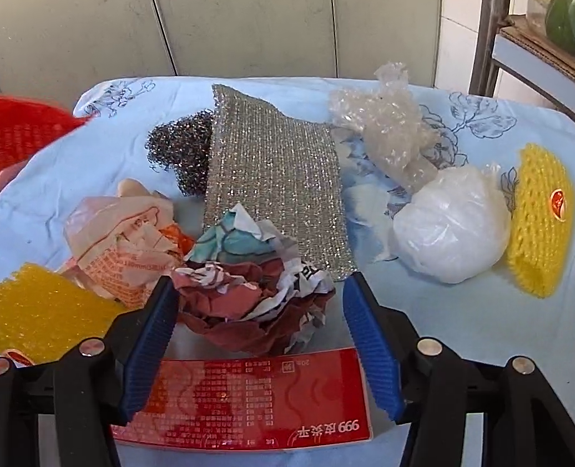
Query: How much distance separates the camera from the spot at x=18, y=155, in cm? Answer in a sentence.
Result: From where the picture was taken, the spot at x=18, y=155 is about 10.4 cm away.
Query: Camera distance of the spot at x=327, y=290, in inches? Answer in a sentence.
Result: In camera coordinates, the spot at x=327, y=290 has a depth of 5.1 in.
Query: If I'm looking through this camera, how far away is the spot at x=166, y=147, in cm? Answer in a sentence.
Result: Seen from the camera, the spot at x=166, y=147 lies at a depth of 21.2 cm.
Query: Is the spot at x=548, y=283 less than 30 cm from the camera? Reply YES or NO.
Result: YES
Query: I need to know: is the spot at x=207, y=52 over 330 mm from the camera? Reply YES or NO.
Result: YES
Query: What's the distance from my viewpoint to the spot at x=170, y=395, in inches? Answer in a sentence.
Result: The distance between the lens and the spot at x=170, y=395 is 4.9 in.
